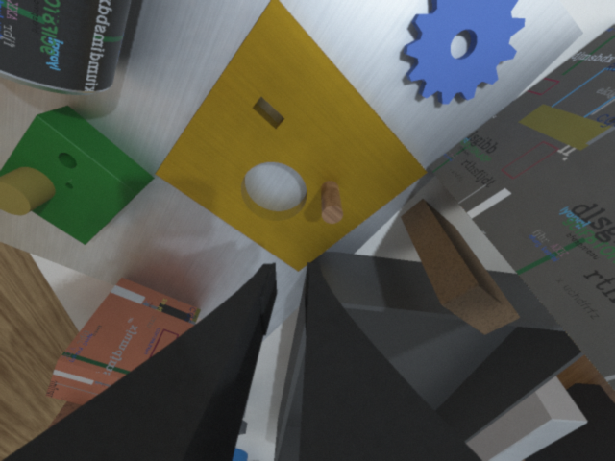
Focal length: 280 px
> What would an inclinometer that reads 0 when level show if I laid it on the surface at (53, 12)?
44°
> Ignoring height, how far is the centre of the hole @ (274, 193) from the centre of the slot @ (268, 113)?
5 cm
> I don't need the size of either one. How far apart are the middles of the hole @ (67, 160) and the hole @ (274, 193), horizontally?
13 cm
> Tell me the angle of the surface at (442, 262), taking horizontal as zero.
90°
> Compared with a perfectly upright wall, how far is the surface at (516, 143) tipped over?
0°
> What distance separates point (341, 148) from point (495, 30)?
10 cm
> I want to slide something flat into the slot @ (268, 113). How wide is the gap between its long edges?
1 cm
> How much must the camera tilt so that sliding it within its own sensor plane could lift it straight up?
54°
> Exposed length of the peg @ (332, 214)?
3 cm
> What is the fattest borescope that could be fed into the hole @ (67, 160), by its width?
1 cm
